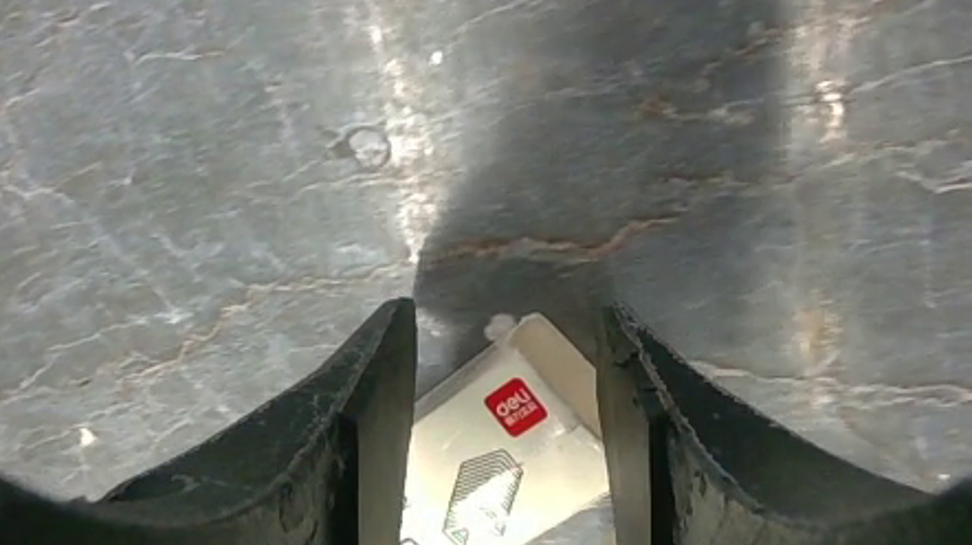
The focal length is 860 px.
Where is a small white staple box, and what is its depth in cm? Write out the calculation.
Position in the image: (506, 460)
Edges: (439, 387), (534, 538)
Span in pixels = √((534 − 439)² + (538 − 387)²) = 178 px
Actual span ≈ 3.4 cm
Distance = focal length × actual span ÷ span in pixels = 860 × 3.4 ÷ 178 = 16.4 cm
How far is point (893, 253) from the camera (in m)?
0.140
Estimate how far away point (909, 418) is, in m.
0.151
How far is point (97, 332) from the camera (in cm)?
17.4
